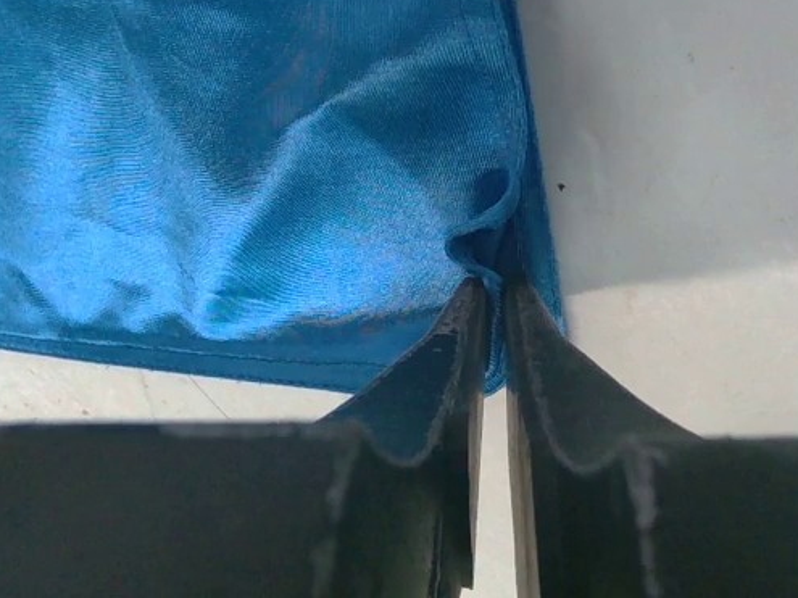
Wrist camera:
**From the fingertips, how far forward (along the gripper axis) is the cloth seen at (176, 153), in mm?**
about 29 mm

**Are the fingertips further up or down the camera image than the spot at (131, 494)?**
up

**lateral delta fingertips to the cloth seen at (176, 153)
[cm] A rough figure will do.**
7 cm to the left

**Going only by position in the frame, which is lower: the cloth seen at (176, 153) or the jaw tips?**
the jaw tips

